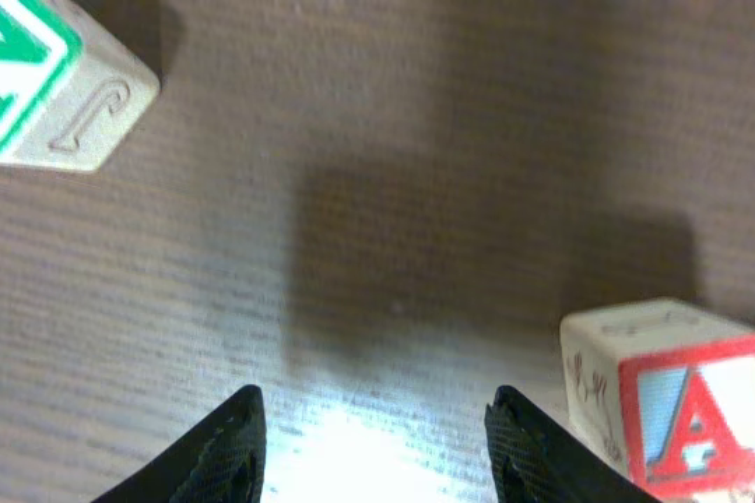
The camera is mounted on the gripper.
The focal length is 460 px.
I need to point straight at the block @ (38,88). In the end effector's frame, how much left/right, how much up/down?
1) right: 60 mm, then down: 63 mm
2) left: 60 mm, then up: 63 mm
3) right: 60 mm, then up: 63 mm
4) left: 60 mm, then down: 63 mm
2) left: 60 mm, then up: 63 mm
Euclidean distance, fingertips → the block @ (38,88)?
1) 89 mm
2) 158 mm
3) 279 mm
1) 89 mm
